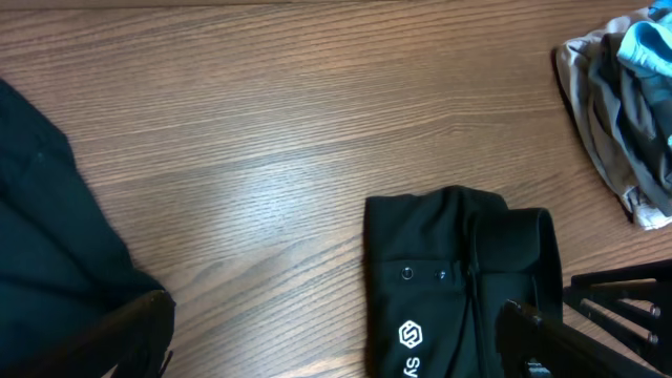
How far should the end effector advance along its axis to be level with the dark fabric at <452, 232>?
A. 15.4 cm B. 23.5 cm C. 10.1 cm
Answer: B
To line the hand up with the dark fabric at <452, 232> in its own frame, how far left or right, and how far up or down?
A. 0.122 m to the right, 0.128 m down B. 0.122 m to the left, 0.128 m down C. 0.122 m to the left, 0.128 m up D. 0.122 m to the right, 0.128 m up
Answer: A
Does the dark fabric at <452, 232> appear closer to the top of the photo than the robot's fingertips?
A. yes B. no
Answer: A
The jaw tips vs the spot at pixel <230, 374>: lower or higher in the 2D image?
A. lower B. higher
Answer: B
